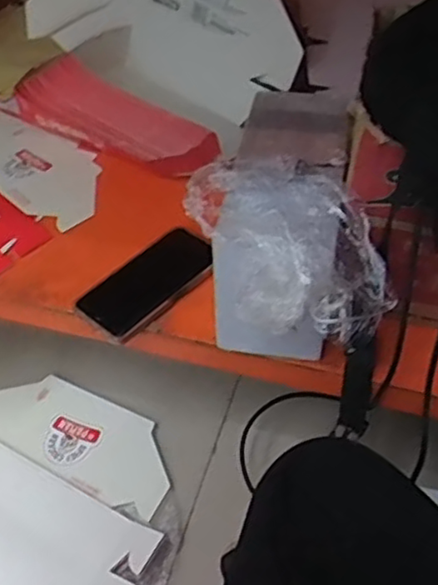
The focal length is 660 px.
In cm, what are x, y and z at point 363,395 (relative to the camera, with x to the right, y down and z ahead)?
(14.6, 10.4, 66.9)

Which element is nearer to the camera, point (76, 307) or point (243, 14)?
point (76, 307)

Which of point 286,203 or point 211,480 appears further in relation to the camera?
point 211,480

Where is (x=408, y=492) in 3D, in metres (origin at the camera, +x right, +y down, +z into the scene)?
(0.168, 0.177, 0.587)

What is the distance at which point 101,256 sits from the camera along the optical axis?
0.76 meters

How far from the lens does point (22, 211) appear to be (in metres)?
0.83

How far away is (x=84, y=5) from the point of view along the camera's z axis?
2.954ft

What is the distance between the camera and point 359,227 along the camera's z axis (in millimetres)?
559

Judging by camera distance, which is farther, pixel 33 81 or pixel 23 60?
pixel 23 60

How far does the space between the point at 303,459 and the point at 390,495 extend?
0.08 m

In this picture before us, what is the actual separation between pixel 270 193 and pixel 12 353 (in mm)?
505

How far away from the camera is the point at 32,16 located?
94.4 centimetres

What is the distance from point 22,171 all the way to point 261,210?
44.6 centimetres

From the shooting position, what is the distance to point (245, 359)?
67.5cm

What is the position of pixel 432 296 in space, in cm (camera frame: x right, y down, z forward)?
(20.4, 0.4, 63.3)

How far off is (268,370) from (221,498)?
0.19m

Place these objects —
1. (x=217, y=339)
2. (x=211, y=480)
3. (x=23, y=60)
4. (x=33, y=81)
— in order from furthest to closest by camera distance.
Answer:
(x=23, y=60)
(x=33, y=81)
(x=211, y=480)
(x=217, y=339)

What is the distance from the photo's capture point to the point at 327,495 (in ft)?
1.91

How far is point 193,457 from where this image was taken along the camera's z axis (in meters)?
0.80

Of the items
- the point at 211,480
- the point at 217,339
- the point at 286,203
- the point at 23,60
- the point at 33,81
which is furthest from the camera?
the point at 23,60

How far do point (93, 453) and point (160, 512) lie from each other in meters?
0.11

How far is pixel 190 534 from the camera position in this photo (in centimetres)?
74.3

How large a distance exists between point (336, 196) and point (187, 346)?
0.725 ft
